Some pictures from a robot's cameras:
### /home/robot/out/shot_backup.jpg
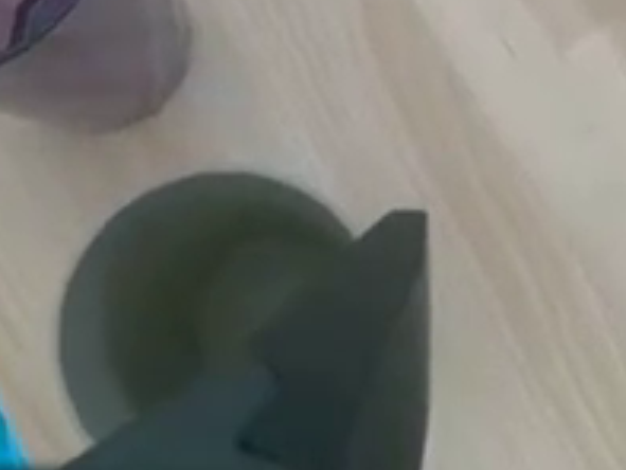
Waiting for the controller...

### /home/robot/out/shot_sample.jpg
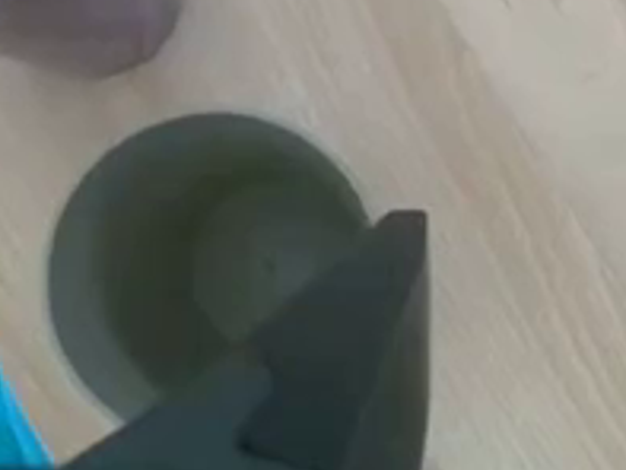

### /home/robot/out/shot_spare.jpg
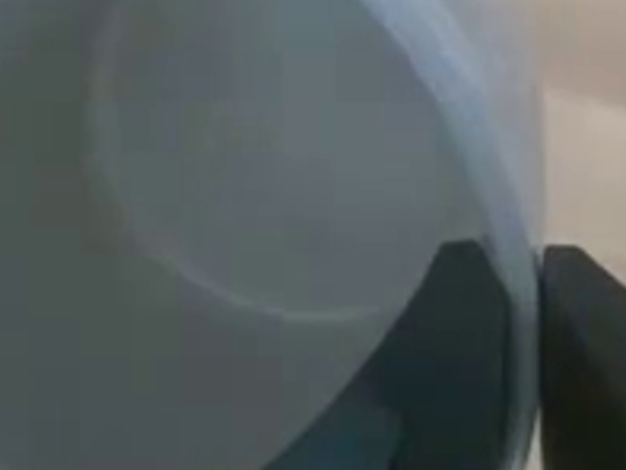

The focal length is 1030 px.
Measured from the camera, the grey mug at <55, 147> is 16.9 centimeters away.
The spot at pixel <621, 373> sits 7.2 centimeters from the camera.
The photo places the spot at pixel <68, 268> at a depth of 16.7 centimeters.
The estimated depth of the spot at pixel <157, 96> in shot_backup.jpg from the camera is 34.9 centimeters.
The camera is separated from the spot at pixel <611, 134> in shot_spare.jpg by 30.3 centimeters.
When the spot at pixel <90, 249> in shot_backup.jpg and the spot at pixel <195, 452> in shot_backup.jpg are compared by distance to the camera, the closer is the spot at pixel <195, 452> in shot_backup.jpg.
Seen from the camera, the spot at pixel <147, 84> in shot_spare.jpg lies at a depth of 17.3 centimeters.
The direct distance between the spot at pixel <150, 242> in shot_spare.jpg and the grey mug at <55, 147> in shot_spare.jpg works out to 2.3 centimeters.
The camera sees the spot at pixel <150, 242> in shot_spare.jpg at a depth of 17.9 centimeters.
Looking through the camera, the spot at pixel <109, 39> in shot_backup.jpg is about 25.4 centimeters away.
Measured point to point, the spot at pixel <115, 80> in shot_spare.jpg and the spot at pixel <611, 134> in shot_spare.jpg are 17.8 centimeters apart.
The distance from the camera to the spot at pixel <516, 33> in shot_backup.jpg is 41.0 centimeters.
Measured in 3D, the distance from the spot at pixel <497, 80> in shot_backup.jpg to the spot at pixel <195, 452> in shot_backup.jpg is 36.2 centimeters.
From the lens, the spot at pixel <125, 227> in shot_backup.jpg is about 24.7 centimeters away.
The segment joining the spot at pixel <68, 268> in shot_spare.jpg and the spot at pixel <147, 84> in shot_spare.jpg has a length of 3.2 centimeters.
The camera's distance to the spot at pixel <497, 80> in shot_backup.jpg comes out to 40.9 centimeters.
